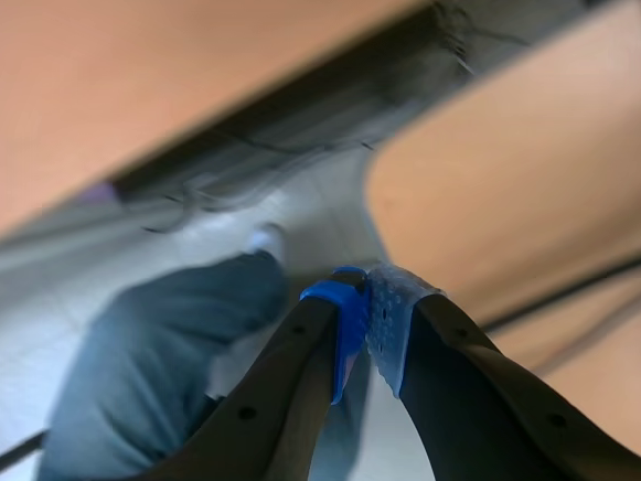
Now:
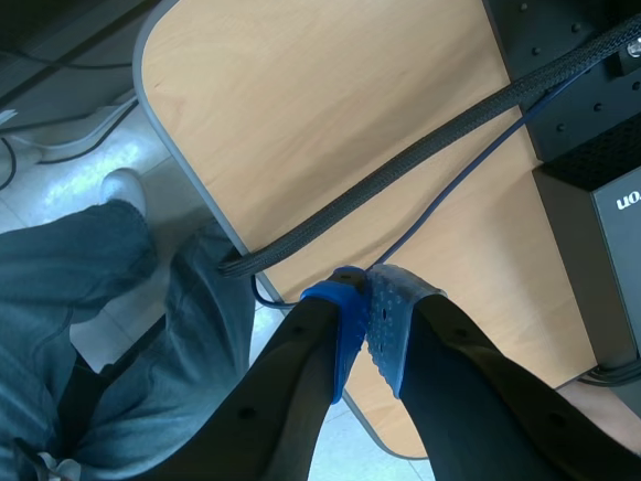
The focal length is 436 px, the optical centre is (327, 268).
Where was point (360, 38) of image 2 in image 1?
[561, 169]
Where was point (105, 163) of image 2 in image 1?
[257, 218]
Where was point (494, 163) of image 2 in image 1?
out of view
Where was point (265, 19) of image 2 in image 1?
[479, 146]
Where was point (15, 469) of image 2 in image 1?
hidden
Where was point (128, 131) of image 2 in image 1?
[283, 193]
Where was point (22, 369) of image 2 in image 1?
[172, 389]
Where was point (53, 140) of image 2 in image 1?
[219, 192]
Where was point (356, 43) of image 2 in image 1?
[557, 173]
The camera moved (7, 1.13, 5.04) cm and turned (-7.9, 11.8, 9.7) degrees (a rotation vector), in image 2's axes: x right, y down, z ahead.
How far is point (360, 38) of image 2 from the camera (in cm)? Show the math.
Same point in image 1: (561, 169)
Lens distortion: small
Corrected for the turn = (561, 169) rotated by (7.9, -11.8, -9.7) degrees = (440, 84)
Disparity in x = 440 - 360 = 80 px
Pixels from centre = 440 - 327 = 113 px
Depth = (focal length * move right - pixels from centre * move ahead) / disparity = (436 * 7 - 113 * 5.04) / 80 = (3052 - 569.52) / 80 = 2482.48 / 80 = 31.0 cm
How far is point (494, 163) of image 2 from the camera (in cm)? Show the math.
Same point in image 1: out of view, so can't triangulate
Estimated depth: about 34.4 cm
